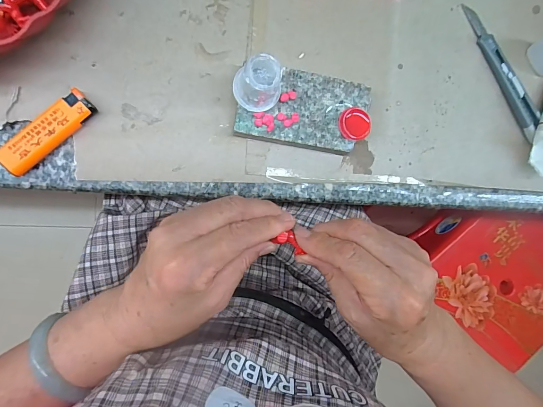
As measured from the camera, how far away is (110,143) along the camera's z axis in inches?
10.29

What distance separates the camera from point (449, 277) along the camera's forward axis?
0.592m

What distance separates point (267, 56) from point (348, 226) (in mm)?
130

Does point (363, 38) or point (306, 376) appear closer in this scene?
point (306, 376)

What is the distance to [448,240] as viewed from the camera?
60.1cm

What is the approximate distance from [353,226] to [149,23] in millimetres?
234

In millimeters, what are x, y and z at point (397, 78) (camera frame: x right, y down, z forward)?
(116, -115, 297)

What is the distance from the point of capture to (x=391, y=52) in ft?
0.973

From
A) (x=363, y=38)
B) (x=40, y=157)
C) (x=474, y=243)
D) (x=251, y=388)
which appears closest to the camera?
(x=251, y=388)

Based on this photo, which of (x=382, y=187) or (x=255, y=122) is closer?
(x=255, y=122)

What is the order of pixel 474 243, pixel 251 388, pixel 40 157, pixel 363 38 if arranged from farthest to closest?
pixel 474 243
pixel 363 38
pixel 40 157
pixel 251 388

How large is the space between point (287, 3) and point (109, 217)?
263 mm

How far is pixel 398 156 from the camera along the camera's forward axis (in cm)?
30.0

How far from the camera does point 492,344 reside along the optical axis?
613mm

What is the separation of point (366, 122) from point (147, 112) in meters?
0.185

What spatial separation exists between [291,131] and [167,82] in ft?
0.369

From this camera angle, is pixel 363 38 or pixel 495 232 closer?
pixel 363 38

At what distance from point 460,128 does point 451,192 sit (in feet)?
0.205

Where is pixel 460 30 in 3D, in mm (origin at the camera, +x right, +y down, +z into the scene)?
(182, -166, 310)

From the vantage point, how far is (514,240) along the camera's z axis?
2.003ft

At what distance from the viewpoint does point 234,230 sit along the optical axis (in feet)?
0.637

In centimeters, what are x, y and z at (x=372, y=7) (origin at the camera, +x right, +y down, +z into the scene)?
(9.2, -18.0, 29.4)

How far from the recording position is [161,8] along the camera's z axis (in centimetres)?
26.6
